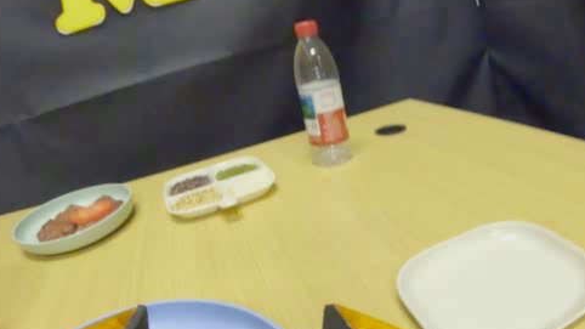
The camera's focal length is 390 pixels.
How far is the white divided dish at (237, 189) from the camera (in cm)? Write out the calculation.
Physical span ≈ 16.6 cm
Opposite edges: (166, 204), (271, 170)
Apparent span = √((271 − 166)² + (204 − 170)²) = 110 px
Distance from the camera = focal length × physical span / apparent span = 390 × 16.6 / 110 = 58.9 cm
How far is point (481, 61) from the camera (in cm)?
95.9
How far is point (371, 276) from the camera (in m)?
0.29
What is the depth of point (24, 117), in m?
0.79
